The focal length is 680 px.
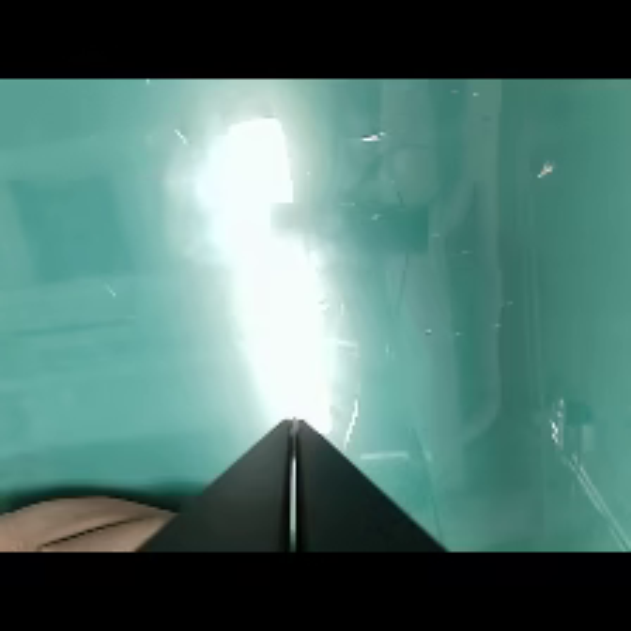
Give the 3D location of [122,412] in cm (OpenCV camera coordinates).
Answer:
(-9.5, 4.8, 37.3)

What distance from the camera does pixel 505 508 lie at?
0.364 metres

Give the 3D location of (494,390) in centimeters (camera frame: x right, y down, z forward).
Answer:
(10.2, 3.3, 34.5)

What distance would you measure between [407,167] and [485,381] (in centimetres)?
11.5

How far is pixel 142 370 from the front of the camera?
0.364 metres

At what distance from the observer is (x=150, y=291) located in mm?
350

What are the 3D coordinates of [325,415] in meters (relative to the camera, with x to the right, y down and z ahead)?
(0.017, 0.047, 0.360)

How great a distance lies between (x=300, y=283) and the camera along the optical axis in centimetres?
34.0

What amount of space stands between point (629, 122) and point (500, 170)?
2.29 inches

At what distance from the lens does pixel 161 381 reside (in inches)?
14.37

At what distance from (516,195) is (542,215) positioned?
1.5 cm

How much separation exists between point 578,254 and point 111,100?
23.4cm

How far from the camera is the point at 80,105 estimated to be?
0.326m

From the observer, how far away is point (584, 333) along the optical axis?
0.331m

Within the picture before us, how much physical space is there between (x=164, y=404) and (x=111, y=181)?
121 mm

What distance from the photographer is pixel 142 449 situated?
0.379 meters

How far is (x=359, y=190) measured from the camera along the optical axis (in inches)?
12.71

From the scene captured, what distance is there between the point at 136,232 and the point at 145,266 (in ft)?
0.058
